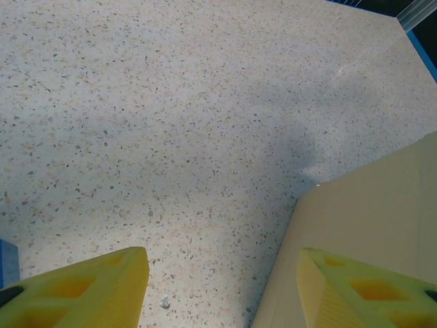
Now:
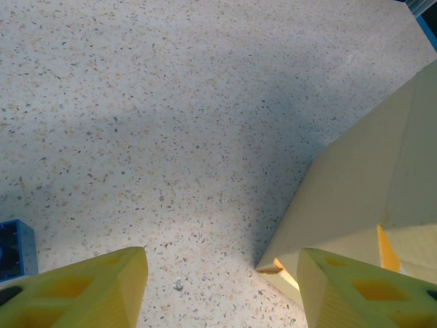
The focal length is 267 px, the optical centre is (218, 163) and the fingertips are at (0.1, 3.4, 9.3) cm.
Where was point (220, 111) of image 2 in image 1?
[211, 125]
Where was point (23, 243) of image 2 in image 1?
[6, 261]
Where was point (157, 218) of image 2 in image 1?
[145, 234]
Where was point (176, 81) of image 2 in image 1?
[168, 94]
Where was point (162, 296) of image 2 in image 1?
[148, 314]
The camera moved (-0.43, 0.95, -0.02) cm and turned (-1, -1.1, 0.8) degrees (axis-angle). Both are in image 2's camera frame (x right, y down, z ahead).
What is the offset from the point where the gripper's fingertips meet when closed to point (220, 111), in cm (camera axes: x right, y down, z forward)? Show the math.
In image 1: (211, 125)
Lens distortion: small
Without the rotation = (211, 125) rotated by (1, 1.1, -0.8) degrees = (216, 120)
Shift in y = 120 - 111 = 9 px, too small to triangulate
Depth by eye ≈ 28.9 cm
Right of the camera = (x - centre x) * depth / focal length = (220 - 218) * 28.9 / 267 = 0.2 cm
Down from the camera = (y - centre y) * depth / focal length = (111 - 163) * 28.9 / 267 = -5.6 cm
Offset = (right, down, depth) - fingertips = (0.2, -5.6, 28.9) - (0.1, 3.4, 9.3) = (0.1, -9.0, 19.6) cm
Between the fingers? no
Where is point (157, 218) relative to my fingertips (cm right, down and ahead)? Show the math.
In image 1: (145, 234)
Lens distortion: small
Without the rotation = (145, 234) rotated by (1, 1.1, -0.8) degrees = (152, 230)
Shift in y = 230 - 218 = 12 px
Pixels from centre = 230 - 163 = 67 px
Depth = (focal length * move down - pixels from centre * move ahead) / shift = (267 * 0.95 - 67 * (-0.02)) / 12 = (253.65 - (-1.34)) / 12 = 254.99 / 12 = 21.2 cm
Right of the camera = (x - centre x) * depth / focal length = (157 - 218) * 21.2 / 267 = -4.8 cm
Down from the camera = (y - centre y) * depth / focal length = (218 - 163) * 21.2 / 267 = 4.4 cm
Offset = (right, down, depth) - fingertips = (-4.8, 4.4, 21.2) - (0.1, 3.4, 9.3) = (-4.9, 1.0, 11.9) cm
Between the fingers? no
